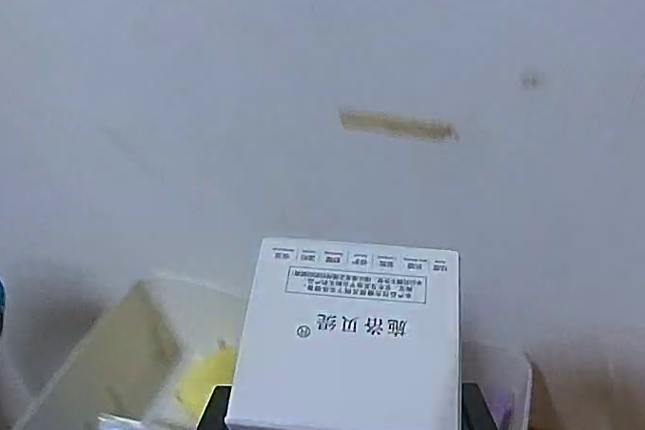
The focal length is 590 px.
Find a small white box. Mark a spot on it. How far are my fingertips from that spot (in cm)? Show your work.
Where the fingertips would meet: pixel (348, 402), depth ≈ 12.9 cm
Small white box: pixel (348, 369), depth ≈ 10.3 cm
Forward = object depth − fingertip depth = 10.3 − 12.9 = -2.6 cm
Right of the fingertips ≈ 0.0 cm
Down from the fingertips ≈ -1.4 cm
Total distance = √(forward² + right² + down²) = √((-2.6)² + 0.0² + (-1.4)²) = 3.0 cm
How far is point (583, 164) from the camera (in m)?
0.311
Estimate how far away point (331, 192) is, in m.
0.373
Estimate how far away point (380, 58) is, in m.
0.314
